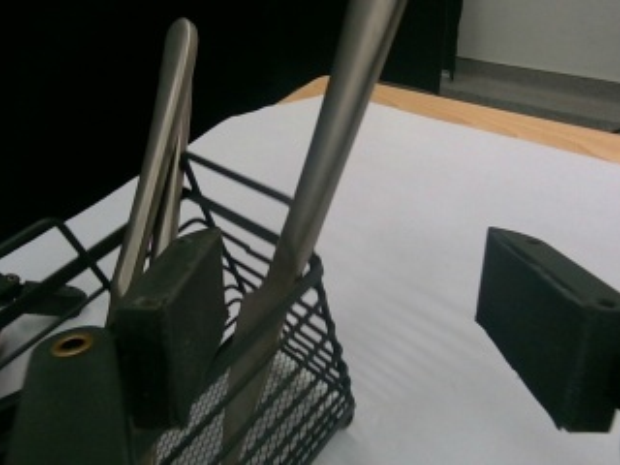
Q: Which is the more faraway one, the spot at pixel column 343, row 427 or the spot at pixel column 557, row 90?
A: spot at pixel column 557, row 90
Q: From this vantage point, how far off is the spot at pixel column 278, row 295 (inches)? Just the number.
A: 5.3
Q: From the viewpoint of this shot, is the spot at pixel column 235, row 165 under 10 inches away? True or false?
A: False.
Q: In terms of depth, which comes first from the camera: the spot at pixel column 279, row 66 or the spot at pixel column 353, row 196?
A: spot at pixel column 353, row 196
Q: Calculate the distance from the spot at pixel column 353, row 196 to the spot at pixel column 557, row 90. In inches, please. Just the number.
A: 65.3
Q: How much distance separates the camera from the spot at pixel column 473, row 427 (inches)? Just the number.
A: 8.2
